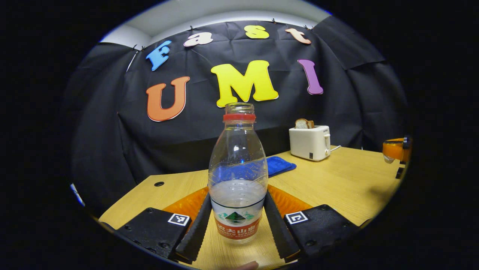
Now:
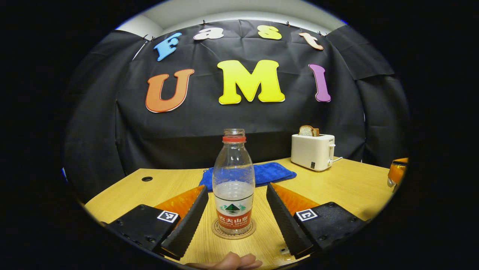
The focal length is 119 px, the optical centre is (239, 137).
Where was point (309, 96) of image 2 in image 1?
[301, 91]
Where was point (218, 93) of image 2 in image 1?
[215, 97]
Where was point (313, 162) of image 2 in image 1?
[311, 153]
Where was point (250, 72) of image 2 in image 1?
[243, 74]
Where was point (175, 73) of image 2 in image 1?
[171, 82]
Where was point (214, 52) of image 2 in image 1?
[206, 57]
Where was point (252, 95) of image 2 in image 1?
[247, 95]
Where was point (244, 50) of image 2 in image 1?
[234, 52]
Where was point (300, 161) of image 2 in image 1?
[298, 152]
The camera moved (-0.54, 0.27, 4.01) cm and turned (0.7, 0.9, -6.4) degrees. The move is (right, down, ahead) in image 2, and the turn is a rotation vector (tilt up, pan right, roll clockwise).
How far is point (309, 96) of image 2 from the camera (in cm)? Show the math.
Match in image 1: (301, 91)
Lens distortion: too large to triangulate
Depth by eye ≈ 56.1 cm
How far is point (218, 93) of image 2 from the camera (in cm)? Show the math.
Match in image 1: (215, 97)
Lens distortion: too large to triangulate
Depth by eye ≈ 54.4 cm
